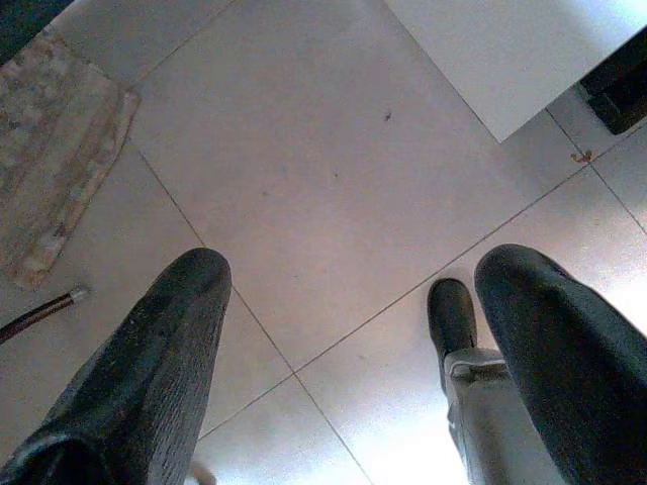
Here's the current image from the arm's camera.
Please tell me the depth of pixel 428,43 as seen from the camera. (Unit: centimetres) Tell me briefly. Pixel 428,43 is at a depth of 61.6 centimetres.
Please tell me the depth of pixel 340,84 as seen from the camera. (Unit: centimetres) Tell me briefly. Pixel 340,84 is at a depth of 66.6 centimetres.
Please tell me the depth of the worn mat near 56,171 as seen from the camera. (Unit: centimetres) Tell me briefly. The worn mat near 56,171 is at a depth of 74.7 centimetres.
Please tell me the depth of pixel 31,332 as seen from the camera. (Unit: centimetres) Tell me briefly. Pixel 31,332 is at a depth of 74.9 centimetres.
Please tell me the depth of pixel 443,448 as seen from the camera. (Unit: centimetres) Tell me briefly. Pixel 443,448 is at a depth of 63.4 centimetres.
